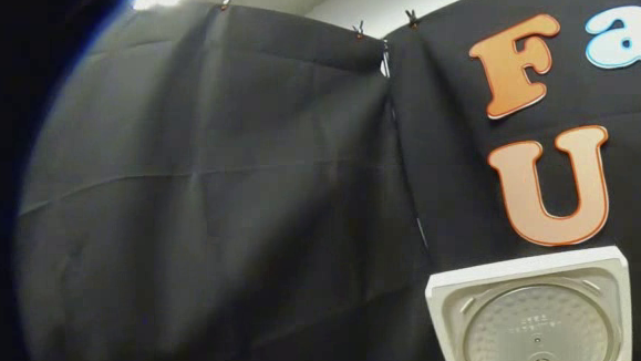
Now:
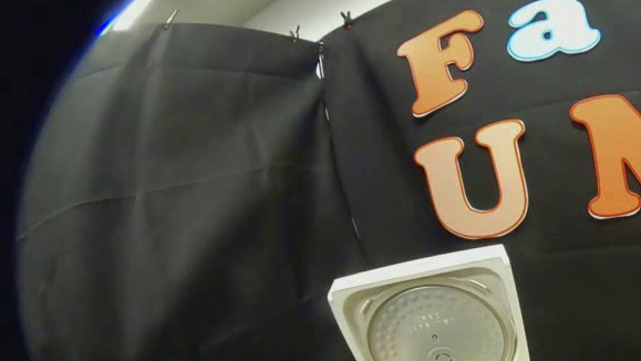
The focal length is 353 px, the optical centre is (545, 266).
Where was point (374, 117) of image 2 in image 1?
[444, 118]
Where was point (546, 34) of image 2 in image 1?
[624, 42]
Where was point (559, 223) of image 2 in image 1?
[636, 232]
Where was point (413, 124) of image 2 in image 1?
[487, 126]
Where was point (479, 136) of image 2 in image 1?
[560, 141]
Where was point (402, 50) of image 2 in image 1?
[475, 51]
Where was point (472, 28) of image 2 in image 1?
[548, 32]
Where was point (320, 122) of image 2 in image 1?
[387, 119]
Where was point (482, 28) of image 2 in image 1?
[558, 33]
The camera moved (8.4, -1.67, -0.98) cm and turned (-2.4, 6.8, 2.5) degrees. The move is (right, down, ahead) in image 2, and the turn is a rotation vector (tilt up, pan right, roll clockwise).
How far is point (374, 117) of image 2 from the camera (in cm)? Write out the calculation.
Same point in image 1: (444, 118)
Lens distortion: too large to triangulate
Depth by eye ≈ 88.6 cm
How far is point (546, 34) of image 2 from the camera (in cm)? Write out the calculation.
Same point in image 1: (624, 42)
Lens distortion: too large to triangulate
Depth by eye ≈ 68.6 cm
